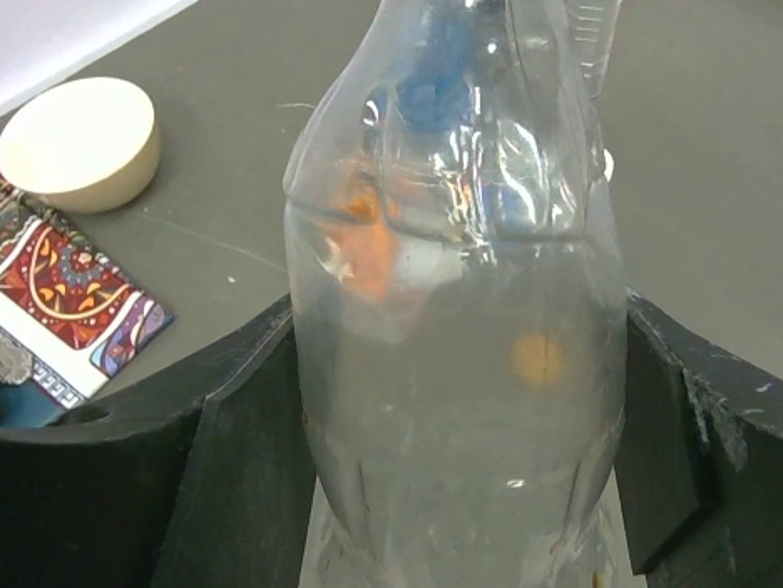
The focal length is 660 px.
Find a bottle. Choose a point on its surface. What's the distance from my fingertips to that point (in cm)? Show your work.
Where the fingertips would meet: at (466, 293), depth: about 14.9 cm
Bottle: at (455, 257), depth: about 8.8 cm
Ahead = object depth - fingertip depth = 8.8 - 14.9 = -6.1 cm
Right of the fingertips: about -0.2 cm
Down from the fingertips: about -1.3 cm
Distance = sqrt(ahead^2 + right^2 + down^2) = sqrt((-6.1)^2 + (-0.2)^2 + (-1.3)^2) = 6.2 cm
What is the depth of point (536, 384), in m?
0.09
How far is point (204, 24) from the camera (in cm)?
66.4
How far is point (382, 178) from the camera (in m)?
0.09
